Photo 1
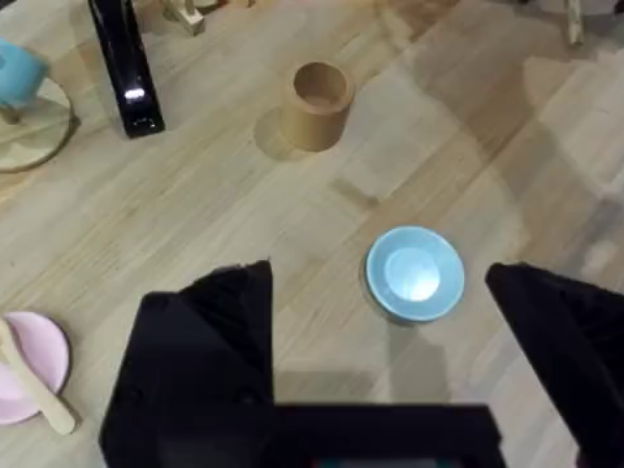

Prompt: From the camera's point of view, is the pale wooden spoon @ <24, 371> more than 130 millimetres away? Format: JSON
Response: {"answer": true}

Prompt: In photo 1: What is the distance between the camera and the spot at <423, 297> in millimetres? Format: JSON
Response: {"answer_mm": 390}

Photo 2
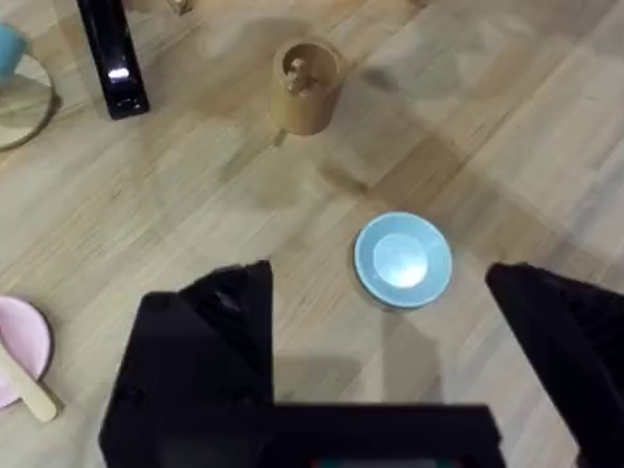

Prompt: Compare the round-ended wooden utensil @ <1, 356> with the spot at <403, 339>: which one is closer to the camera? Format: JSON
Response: {"answer": "round-ended wooden utensil @ <1, 356>"}

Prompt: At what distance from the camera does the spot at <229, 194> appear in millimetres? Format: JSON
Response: {"answer_mm": 393}

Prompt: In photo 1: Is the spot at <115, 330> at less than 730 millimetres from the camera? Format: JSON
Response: {"answer": true}

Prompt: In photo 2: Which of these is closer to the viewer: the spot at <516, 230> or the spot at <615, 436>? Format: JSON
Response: {"answer": "spot at <615, 436>"}

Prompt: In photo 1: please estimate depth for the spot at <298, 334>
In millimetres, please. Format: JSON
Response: {"answer_mm": 368}

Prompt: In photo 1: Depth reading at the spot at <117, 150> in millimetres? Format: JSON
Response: {"answer_mm": 408}

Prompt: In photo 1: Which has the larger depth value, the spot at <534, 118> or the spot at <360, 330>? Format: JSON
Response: {"answer": "spot at <534, 118>"}

